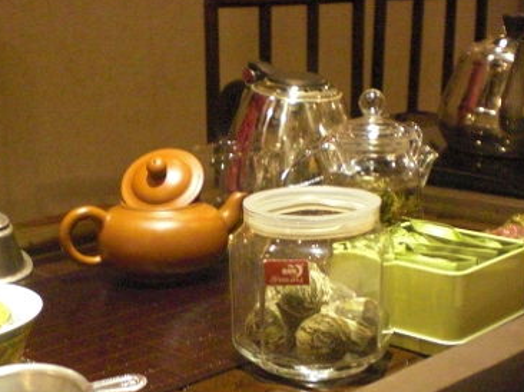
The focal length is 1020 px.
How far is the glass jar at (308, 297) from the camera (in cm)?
63.8
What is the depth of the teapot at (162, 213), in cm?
82.2
